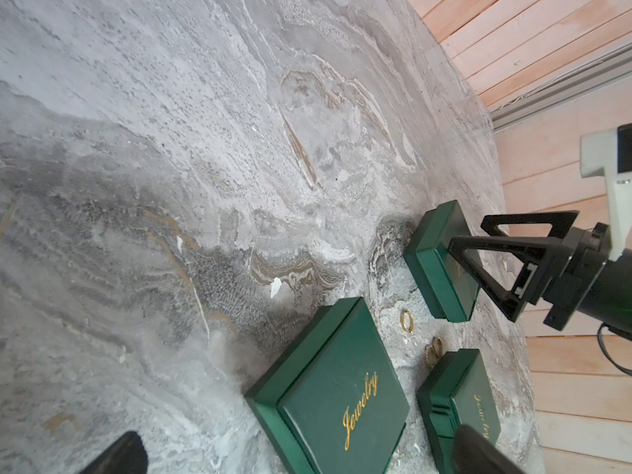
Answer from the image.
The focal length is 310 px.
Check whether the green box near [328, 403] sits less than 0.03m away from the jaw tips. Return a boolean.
false
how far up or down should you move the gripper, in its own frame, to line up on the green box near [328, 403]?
0.039m down
